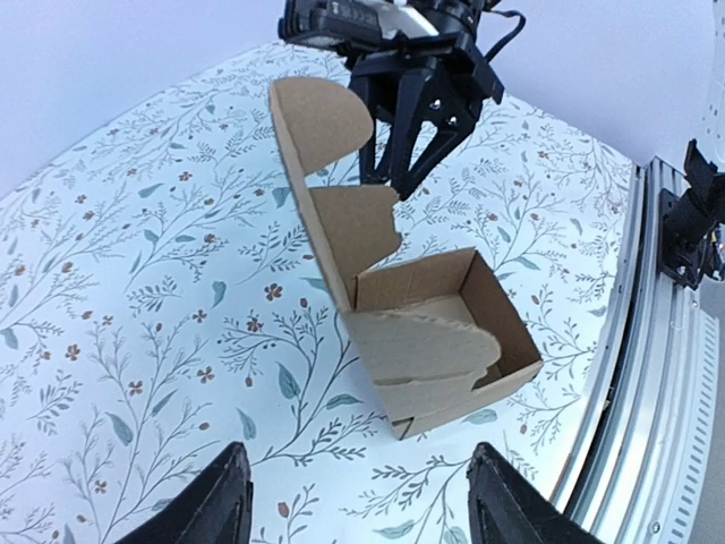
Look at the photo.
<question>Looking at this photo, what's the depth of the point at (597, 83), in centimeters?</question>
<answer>53.7</answer>
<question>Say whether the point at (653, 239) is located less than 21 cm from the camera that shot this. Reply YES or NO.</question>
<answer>NO</answer>
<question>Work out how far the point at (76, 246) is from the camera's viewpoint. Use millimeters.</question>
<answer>343</answer>
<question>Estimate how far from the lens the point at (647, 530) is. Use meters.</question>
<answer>0.207</answer>
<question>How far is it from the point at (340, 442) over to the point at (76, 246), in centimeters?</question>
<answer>34.0</answer>
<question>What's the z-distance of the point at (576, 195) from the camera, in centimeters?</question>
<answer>44.7</answer>
